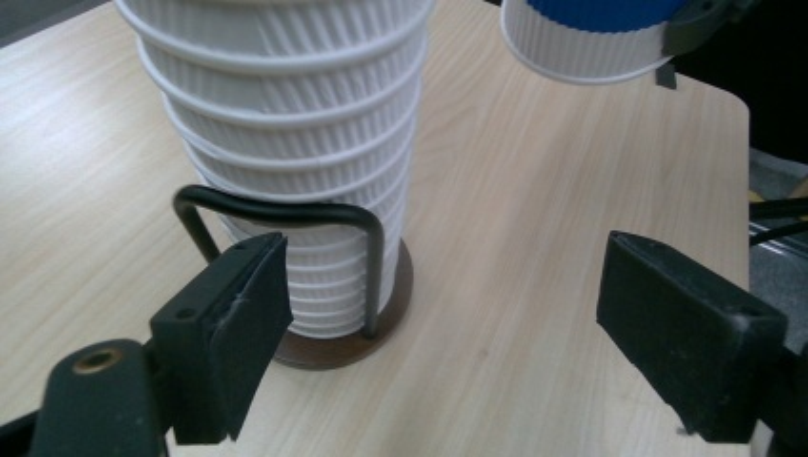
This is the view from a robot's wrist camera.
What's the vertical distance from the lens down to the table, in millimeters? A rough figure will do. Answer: 228
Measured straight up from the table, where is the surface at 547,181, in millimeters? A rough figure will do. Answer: 0
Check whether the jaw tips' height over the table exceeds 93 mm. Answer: yep
